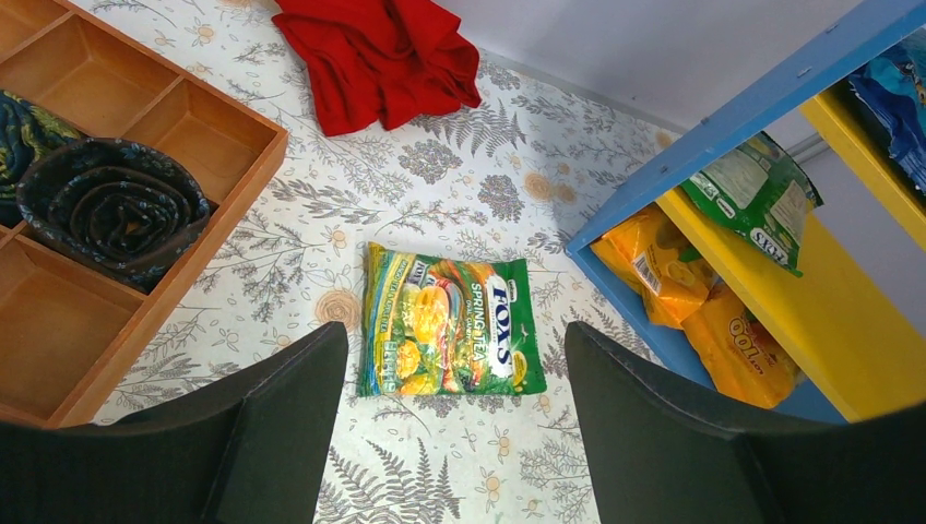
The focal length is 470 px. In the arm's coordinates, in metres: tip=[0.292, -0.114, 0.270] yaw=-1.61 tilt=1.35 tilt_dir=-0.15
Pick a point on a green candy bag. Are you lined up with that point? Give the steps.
Green candy bag: pixel (450, 333)
Spot straight below the gripper: (314, 423)
Gap right in the picture ≈ 0.102 m
Gap up in the picture ≈ 0.079 m
Picture right, in the arm's axes = (cos(yaw), sin(yaw)) = (cos(-1.61), sin(-1.61)) = (-0.039, -0.999)
Picture up, in the arm's axes = (-sin(yaw), cos(yaw)) = (0.999, -0.039)
Move = gap right * picture right + gap up * picture up = 0.102 * (-0.039, -0.999) + 0.079 * (0.999, -0.039) = (0.075, -0.105) m
Target = tip + move = (0.292, -0.114) + (0.075, -0.105) = (0.367, -0.219) m
Distance to move = sqrt(0.075^2 + (-0.105)^2) = 0.129 m
Lined up (within 0.02 m)? 0.129 >= 0.02, so no
